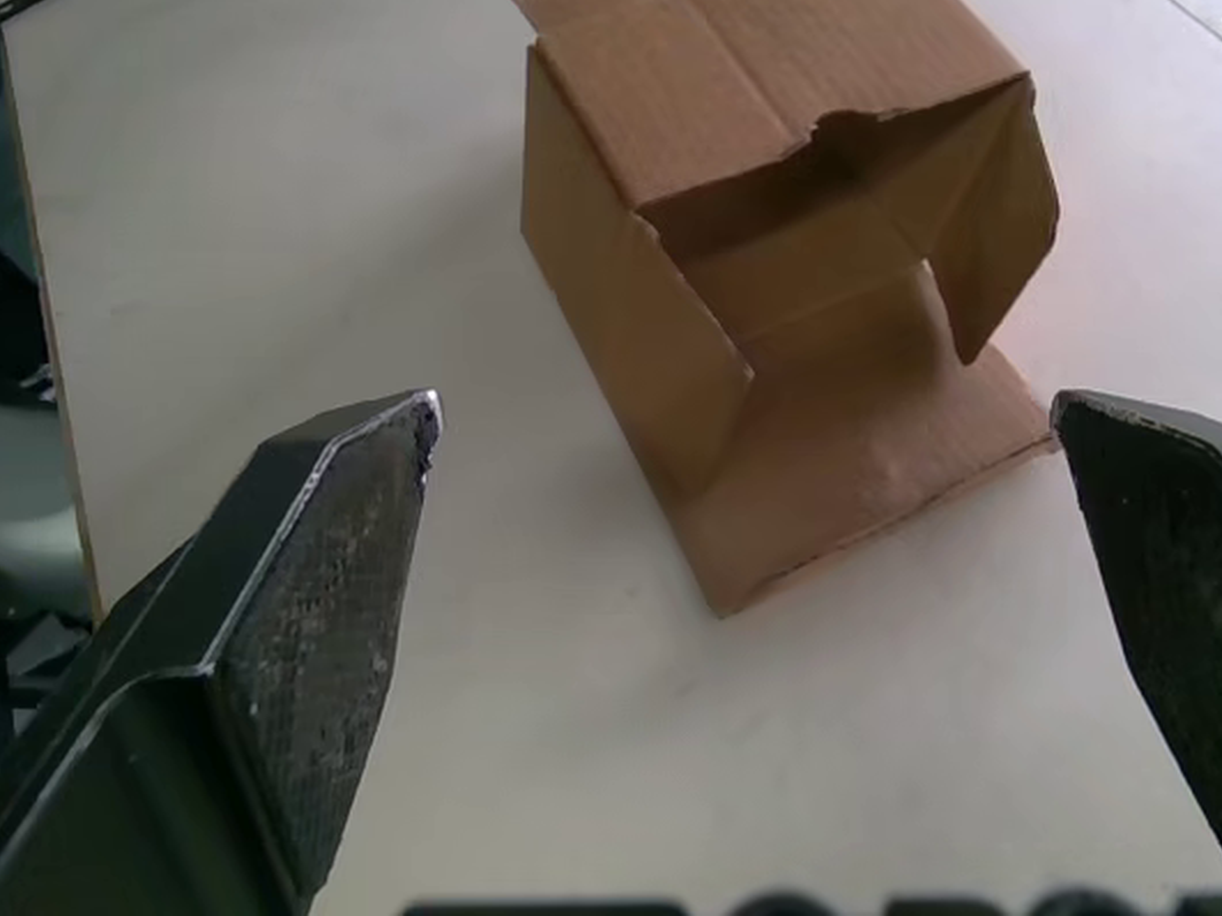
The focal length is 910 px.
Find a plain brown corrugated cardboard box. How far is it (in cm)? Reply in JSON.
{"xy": [788, 219], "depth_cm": 24.8}
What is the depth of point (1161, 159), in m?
0.276
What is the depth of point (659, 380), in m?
0.195
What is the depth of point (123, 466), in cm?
20.4
